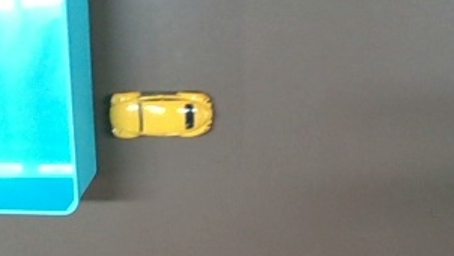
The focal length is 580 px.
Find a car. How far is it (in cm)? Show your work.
Location: (160, 115)
Edge pixels: (108, 114), (214, 114)
Apparent span = 214 - 108 = 106 px
Actual span ≈ 10.9 cm
Distance from the camera = focal length · actual span / apparent span = 580 · 10.9 / 106 = 59.6 cm
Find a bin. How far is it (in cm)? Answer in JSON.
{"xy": [74, 15], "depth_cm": 54.6}
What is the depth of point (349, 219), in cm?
64.2
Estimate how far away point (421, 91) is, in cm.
61.2
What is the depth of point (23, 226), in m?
0.655
